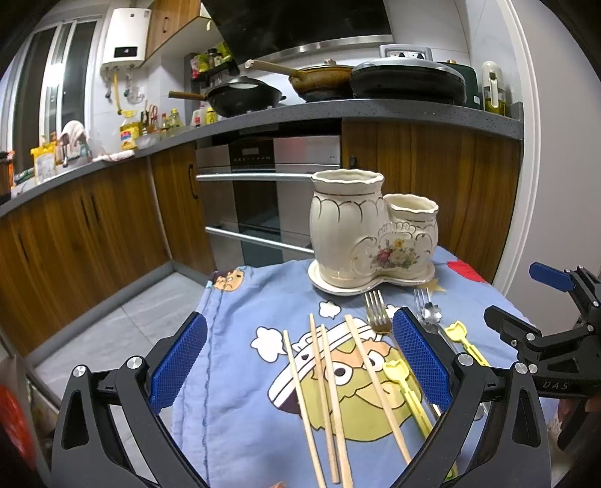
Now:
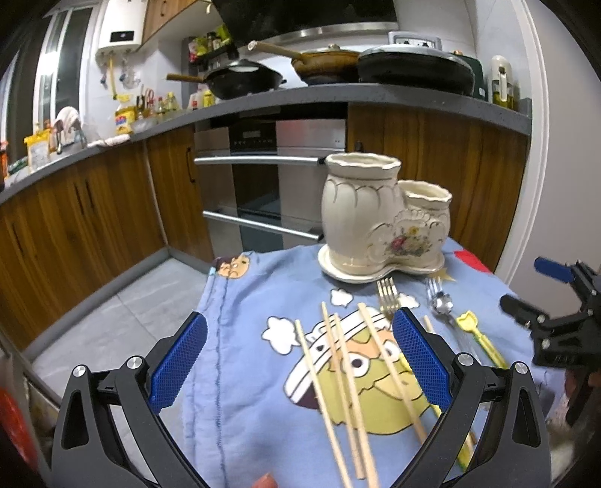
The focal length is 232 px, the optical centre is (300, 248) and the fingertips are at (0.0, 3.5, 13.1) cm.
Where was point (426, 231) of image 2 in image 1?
[412, 243]
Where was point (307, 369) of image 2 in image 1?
[291, 376]
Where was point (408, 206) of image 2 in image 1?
[393, 219]
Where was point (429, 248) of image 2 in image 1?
[416, 259]
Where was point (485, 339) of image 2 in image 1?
[474, 349]
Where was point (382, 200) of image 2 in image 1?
[365, 214]
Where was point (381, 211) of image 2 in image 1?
[364, 225]
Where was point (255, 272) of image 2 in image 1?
[248, 285]
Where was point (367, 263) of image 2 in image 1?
[354, 276]
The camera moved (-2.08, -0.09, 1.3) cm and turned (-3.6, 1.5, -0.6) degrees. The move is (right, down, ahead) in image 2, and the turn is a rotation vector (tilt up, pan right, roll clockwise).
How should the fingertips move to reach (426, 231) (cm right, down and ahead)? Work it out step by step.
In image 1: (412, 243)
Lens distortion: too large to triangulate
Depth by eye ≈ 24.3 cm
Right of the camera ≈ 14.7 cm
Down from the camera ≈ -2.0 cm
Offset = (right, down, depth) − fingertips = (14.7, -2.0, 24.3) − (0.0, 3.5, 13.1) = (14.7, -5.5, 11.2) cm
Between the fingers? no
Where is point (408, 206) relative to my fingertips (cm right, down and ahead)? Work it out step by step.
In image 1: (393, 219)
Lens distortion: too large to triangulate
Depth by eye ≈ 24.5 cm
Right of the camera ≈ 12.4 cm
Down from the camera ≈ -4.8 cm
Offset = (right, down, depth) − fingertips = (12.4, -4.8, 24.5) − (0.0, 3.5, 13.1) = (12.4, -8.3, 11.4) cm
Between the fingers? no
